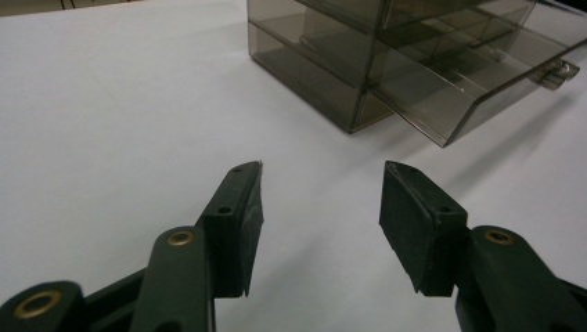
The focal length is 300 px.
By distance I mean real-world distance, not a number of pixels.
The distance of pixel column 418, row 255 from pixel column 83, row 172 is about 177 millimetres.
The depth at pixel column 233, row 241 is 71 millimetres.
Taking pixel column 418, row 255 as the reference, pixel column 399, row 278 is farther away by 65 millimetres.
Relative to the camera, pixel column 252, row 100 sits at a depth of 228 millimetres.
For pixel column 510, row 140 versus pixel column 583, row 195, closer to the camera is pixel column 583, row 195.
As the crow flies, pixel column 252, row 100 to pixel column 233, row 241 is 172 millimetres.
